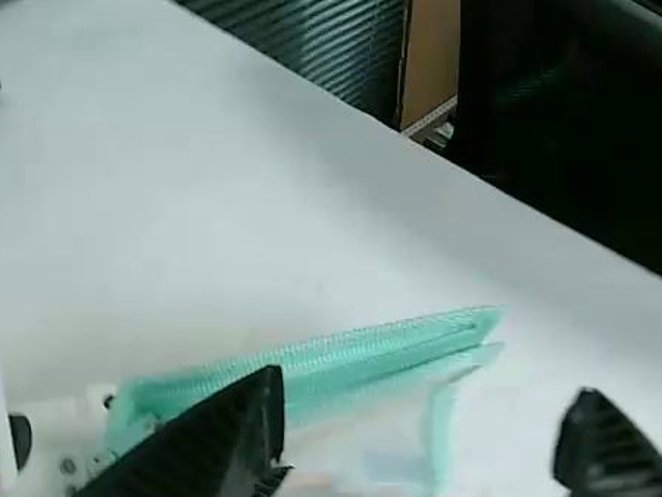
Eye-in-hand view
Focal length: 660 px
Estimate the camera's range to point column 140, row 319. A rough figure will do. Reply in plain English.
Answer:
From where the picture was taken, point column 140, row 319 is about 17 inches away.
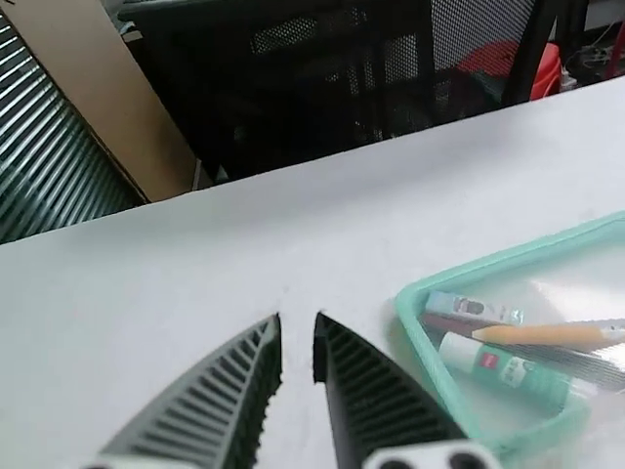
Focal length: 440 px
Estimate the camera's range to point column 67, row 263. A rough figure will do. Reply in plain English.
Answer:
From where the picture was taken, point column 67, row 263 is about 19 inches away.
